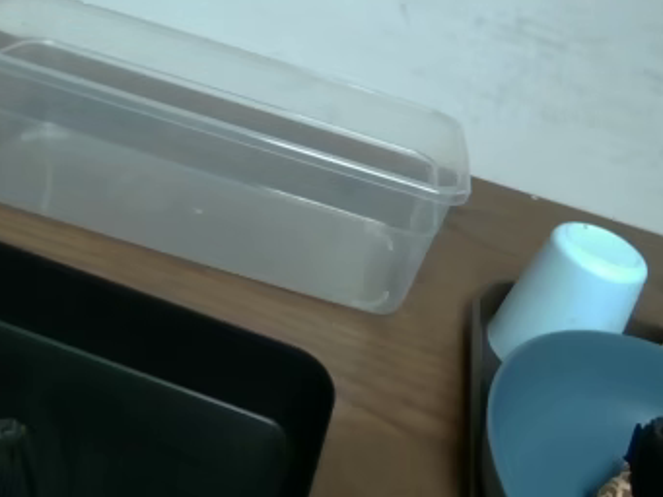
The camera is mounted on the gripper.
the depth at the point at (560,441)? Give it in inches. 13.0
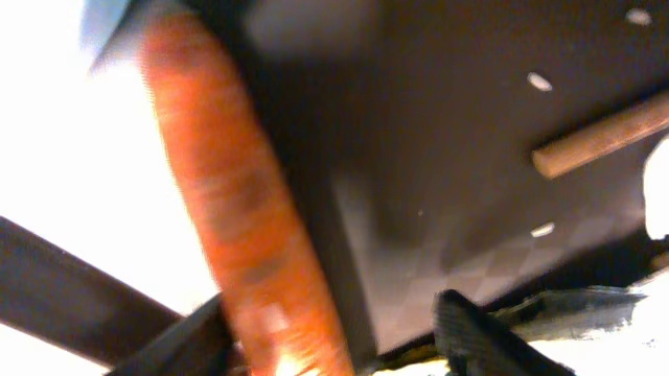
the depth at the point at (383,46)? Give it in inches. 2.7
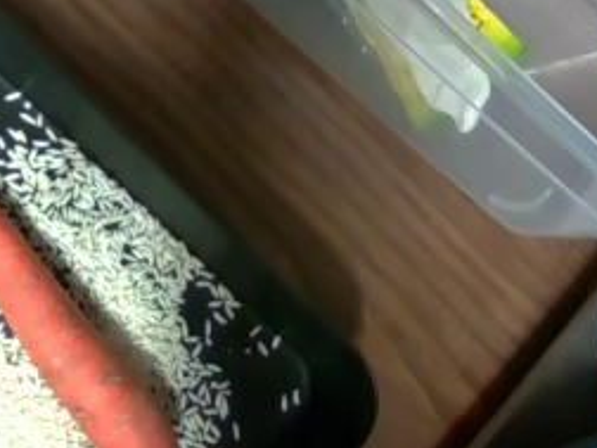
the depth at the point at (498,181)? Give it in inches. 12.9
